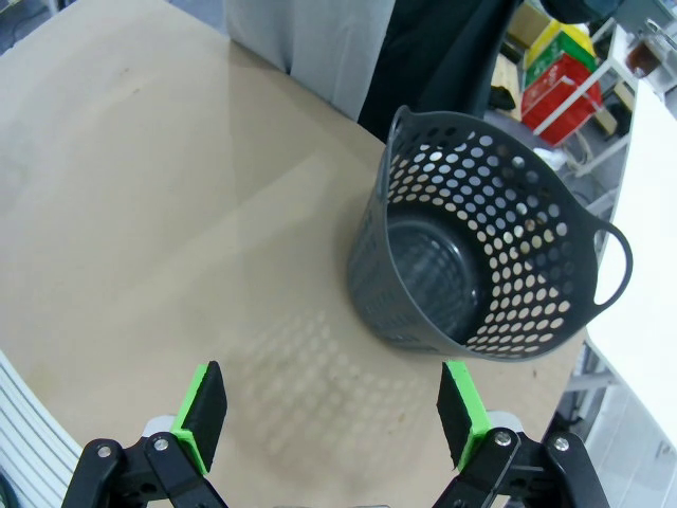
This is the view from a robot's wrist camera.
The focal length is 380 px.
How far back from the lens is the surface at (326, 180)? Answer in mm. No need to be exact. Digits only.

531

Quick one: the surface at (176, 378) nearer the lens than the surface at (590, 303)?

nope

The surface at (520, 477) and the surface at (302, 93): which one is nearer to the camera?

surface at (520, 477)

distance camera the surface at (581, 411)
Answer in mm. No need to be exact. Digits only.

1440

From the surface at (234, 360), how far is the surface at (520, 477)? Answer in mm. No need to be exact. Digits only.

395

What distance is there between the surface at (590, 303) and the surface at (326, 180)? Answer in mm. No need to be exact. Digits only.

373

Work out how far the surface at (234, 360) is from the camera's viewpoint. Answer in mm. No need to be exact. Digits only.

434

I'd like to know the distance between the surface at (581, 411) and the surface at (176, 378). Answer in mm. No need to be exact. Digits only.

1752

